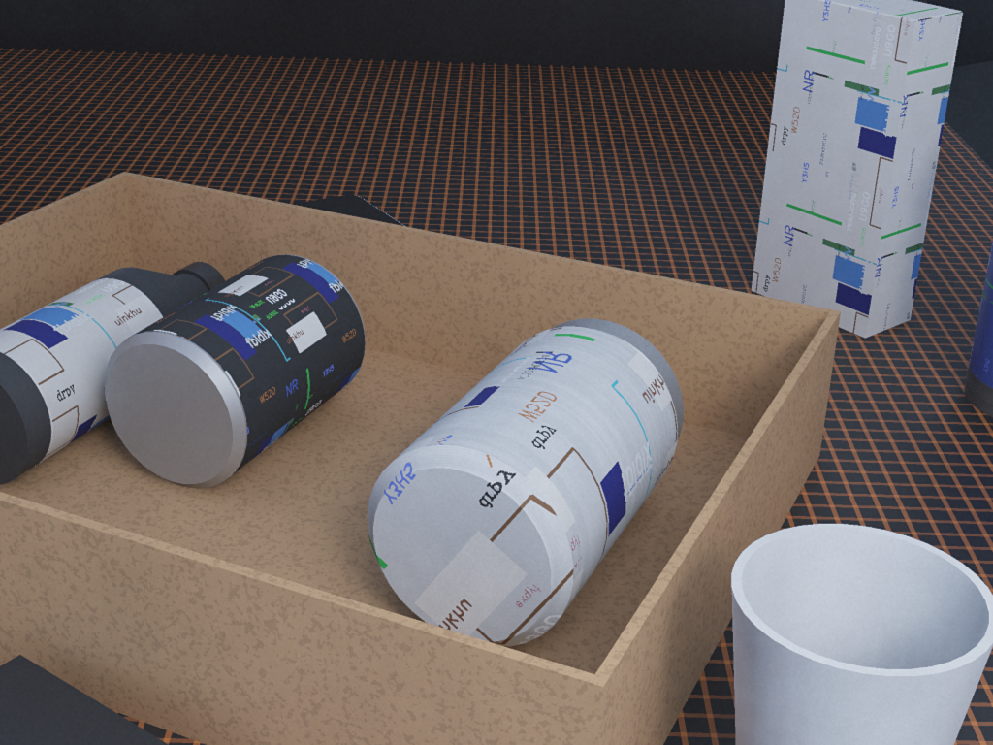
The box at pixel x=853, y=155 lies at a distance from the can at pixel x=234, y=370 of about 37.0 centimetres.
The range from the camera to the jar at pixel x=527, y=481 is 49.8 centimetres.
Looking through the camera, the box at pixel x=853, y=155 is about 77.9 centimetres away.
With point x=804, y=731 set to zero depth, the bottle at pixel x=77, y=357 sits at 23.4 centimetres.
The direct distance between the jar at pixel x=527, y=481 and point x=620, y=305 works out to 21.3 centimetres.
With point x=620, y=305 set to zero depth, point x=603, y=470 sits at -16.0 centimetres.
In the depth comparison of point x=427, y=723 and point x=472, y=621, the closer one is point x=427, y=723.
